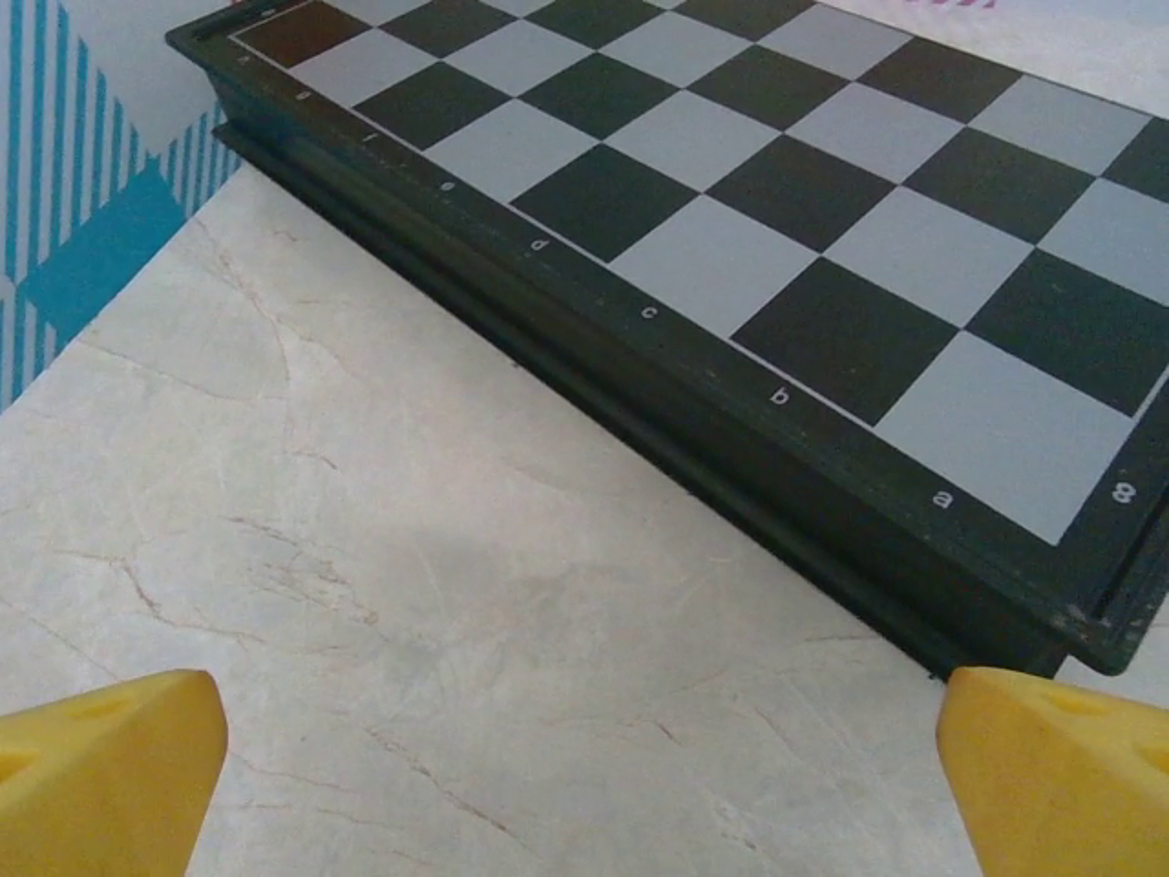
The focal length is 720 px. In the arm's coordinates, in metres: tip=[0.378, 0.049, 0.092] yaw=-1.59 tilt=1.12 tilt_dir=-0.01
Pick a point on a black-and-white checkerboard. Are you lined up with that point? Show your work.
Black-and-white checkerboard: pixel (919, 227)
Spot straight below the gripper: (586, 820)
Error right in the picture ≈ 0.092 m
Error up in the picture ≈ 0.135 m
Picture right, in the arm's axes = (cos(yaw), sin(yaw)) = (cos(-1.59), sin(-1.59)) = (-0.019, -1.000)
Picture up, in the arm's axes = (-sin(yaw), cos(yaw)) = (1.000, -0.019)
Move = error right · picture right + error up · picture up = 0.092 · (-0.019, -1.000) + 0.135 · (1.000, -0.019) = (0.133, -0.095) m
New position = tip + move = (0.378, 0.049) + (0.133, -0.095) = (0.511, -0.046) m
Length of the move = √(0.133² + (-0.095)²) = 0.163 m
Lined up (within 0.02 m)? 0.163 ≥ 0.02, so no
